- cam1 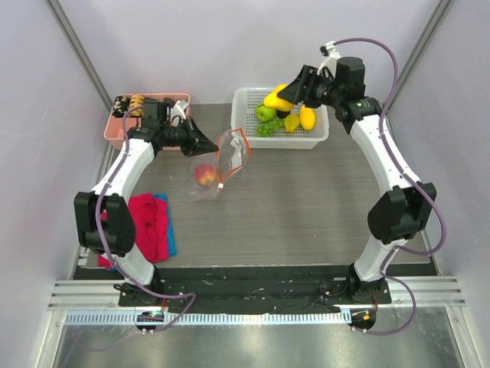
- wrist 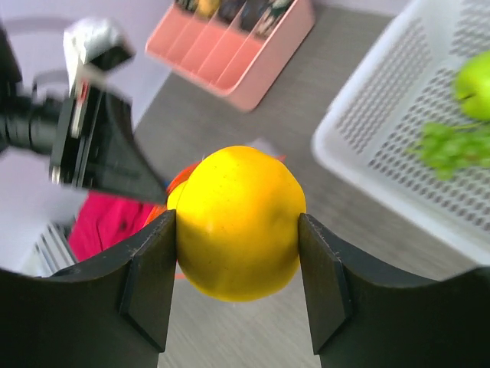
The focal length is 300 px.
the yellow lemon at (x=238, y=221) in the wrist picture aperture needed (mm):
63
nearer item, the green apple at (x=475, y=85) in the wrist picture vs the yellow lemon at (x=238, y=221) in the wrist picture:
yellow lemon
